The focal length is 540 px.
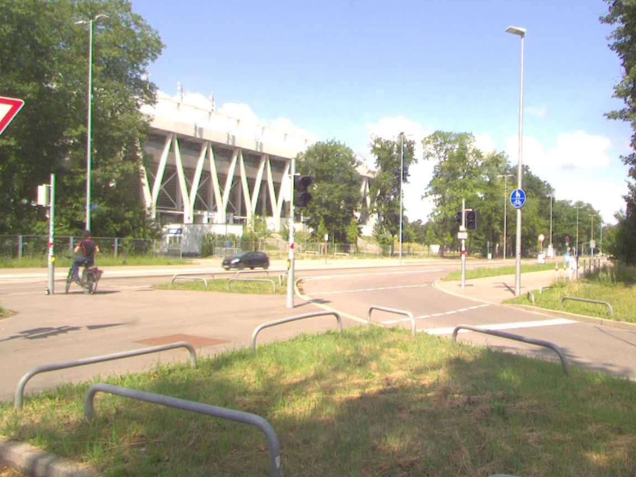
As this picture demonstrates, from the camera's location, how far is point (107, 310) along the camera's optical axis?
12440 millimetres

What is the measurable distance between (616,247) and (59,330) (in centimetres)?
3351

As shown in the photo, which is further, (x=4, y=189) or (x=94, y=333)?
(x=4, y=189)

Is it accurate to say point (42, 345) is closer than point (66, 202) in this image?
Yes

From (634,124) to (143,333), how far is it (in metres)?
15.4

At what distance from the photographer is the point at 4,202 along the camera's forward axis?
4326 cm

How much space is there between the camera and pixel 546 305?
45.6 feet

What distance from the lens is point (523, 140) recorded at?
17.3 m

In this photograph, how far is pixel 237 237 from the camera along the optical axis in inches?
2680

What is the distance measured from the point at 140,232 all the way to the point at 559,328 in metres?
44.6

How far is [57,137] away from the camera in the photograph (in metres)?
46.9

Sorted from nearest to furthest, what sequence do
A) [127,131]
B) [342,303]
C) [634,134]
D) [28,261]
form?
[342,303], [634,134], [28,261], [127,131]

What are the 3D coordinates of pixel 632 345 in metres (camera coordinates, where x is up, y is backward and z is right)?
(-1.73, -8.36, 5.24)

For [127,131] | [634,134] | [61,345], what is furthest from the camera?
[127,131]

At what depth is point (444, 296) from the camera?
1788cm

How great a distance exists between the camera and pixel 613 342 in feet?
28.4

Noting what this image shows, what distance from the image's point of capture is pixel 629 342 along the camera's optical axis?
868cm

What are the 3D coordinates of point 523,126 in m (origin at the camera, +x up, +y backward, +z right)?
(3.59, -17.26, 6.82)

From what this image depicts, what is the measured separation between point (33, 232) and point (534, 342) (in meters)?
43.0

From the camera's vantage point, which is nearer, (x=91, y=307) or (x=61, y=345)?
(x=61, y=345)

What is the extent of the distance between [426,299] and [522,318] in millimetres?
4737

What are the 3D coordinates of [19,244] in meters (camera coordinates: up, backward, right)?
(-0.46, -43.74, -21.52)

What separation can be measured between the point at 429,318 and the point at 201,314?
190 inches
